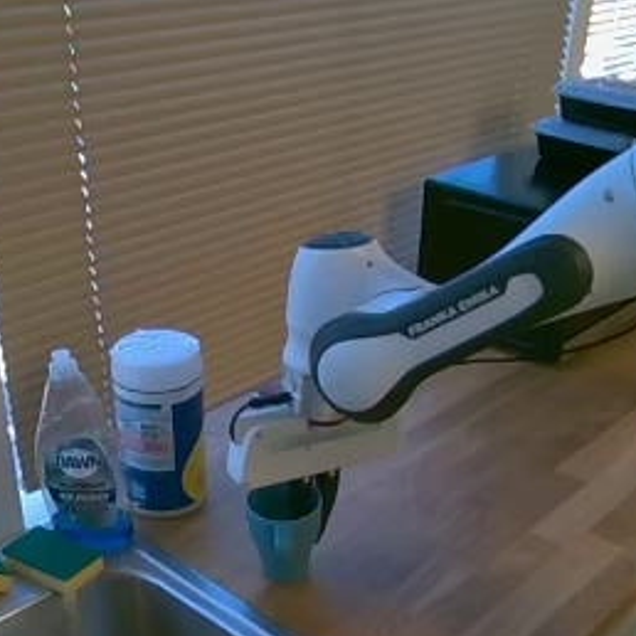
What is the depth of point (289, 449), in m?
1.022
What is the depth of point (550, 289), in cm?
75.4
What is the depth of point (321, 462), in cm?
105.1
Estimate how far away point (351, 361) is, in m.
0.841
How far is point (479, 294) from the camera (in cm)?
77.9
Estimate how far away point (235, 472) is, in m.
1.016
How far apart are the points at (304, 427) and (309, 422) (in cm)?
0.8
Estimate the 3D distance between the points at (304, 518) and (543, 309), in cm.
40.8
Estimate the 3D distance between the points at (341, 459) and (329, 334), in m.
0.236
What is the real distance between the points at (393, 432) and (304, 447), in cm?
11.3
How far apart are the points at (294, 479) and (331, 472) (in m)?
0.046
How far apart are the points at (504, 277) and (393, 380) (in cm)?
12.6
